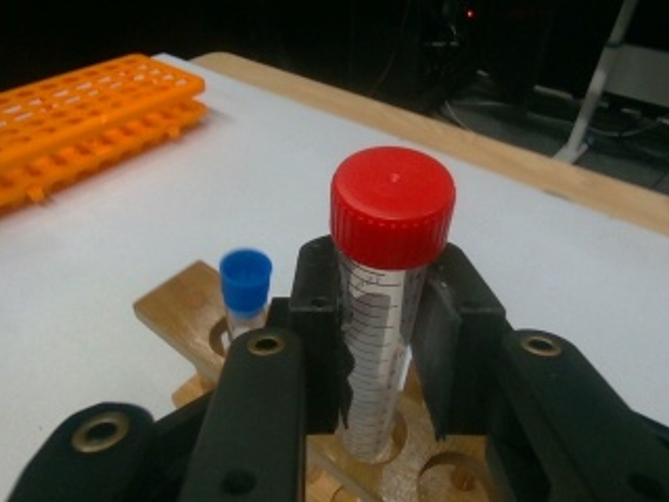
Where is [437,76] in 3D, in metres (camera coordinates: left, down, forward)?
(-0.422, -0.712, 1.850)

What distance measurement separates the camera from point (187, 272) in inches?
7.61

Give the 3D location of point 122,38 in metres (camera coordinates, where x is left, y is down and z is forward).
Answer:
(0.579, -0.579, 1.228)

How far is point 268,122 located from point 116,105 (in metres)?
0.148

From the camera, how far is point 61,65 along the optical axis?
110.3 centimetres

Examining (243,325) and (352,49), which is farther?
(352,49)

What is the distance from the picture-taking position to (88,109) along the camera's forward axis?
15.58 inches

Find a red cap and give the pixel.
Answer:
[391, 206]

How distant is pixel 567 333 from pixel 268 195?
9.63 inches

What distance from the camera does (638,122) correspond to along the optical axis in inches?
71.81

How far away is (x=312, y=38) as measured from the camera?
1.612 metres

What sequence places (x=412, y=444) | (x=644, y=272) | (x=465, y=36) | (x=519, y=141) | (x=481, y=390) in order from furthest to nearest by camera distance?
1. (x=465, y=36)
2. (x=519, y=141)
3. (x=644, y=272)
4. (x=412, y=444)
5. (x=481, y=390)

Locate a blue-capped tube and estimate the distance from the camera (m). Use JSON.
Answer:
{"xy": [245, 281], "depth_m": 0.137}

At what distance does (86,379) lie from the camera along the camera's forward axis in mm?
251

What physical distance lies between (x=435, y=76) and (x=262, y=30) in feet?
2.307

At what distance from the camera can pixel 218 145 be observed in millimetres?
447

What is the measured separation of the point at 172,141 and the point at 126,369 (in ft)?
0.877

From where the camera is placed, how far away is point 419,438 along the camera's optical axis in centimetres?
14.0

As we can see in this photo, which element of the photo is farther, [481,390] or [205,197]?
[205,197]

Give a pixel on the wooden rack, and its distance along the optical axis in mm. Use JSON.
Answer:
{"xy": [176, 304], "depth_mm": 181}
